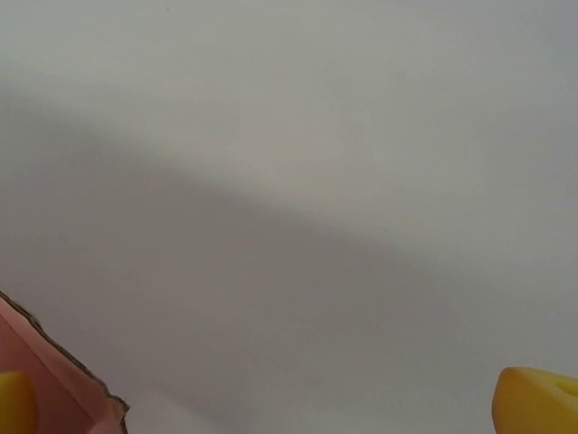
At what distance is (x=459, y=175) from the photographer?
11.04 inches

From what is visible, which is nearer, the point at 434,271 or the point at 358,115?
the point at 434,271

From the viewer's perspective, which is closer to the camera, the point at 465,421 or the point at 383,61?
the point at 465,421

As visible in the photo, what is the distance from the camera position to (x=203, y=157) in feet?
0.917

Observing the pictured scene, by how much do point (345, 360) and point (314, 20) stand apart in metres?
0.234

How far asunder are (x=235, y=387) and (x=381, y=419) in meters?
0.070

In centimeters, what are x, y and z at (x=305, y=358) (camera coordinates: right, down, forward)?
(0.8, 6.9, 23.0)

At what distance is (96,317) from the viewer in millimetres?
234

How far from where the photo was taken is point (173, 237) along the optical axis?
25.6 centimetres

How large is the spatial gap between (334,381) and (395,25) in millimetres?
246

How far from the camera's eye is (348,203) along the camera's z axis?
0.884ft

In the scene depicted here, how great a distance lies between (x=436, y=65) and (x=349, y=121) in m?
0.078

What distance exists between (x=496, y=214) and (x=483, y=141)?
1.96 inches

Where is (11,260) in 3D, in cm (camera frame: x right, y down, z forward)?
(-15.2, 2.4, 24.6)

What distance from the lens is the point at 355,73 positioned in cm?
31.3

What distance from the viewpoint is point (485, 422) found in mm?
221

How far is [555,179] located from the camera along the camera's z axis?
281 mm

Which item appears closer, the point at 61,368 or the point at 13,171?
the point at 61,368

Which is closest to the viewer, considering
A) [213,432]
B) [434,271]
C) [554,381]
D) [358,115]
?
[554,381]

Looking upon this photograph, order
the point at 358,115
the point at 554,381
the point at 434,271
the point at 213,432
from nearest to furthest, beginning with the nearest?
the point at 554,381 < the point at 213,432 < the point at 434,271 < the point at 358,115

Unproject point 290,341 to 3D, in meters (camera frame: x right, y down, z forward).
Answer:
(0.001, 0.062, 0.234)

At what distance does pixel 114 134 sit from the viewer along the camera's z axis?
285 millimetres

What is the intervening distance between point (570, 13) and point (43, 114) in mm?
371
